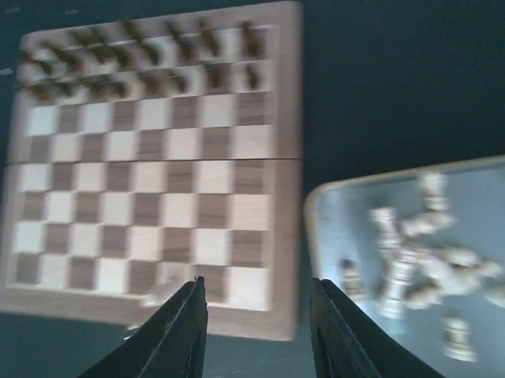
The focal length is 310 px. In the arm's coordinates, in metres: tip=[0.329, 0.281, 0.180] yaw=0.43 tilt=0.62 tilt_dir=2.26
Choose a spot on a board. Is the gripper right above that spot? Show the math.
Board: at (140, 190)
Where the gripper would land: (290, 259)
Error right in the image ≈ -0.131 m
Error up in the image ≈ 0.058 m
Image right, in the arm's axes = (cos(yaw), sin(yaw)) = (cos(0.43), sin(0.43)) = (0.909, 0.417)
Image up, in the arm's axes = (-sin(yaw), cos(yaw)) = (-0.417, 0.909)
Move = error right * image right + error up * image up = -0.131 * (0.909, 0.417) + 0.058 * (-0.417, 0.909) = (-0.143, -0.002) m
Goal = tip + move = (0.329, 0.281) + (-0.143, -0.002) = (0.186, 0.279) m
Distance to move = sqrt((-0.143)^2 + (-0.002)^2) = 0.143 m
Lined up (within 0.02 m)? 0.143 >= 0.02, so no
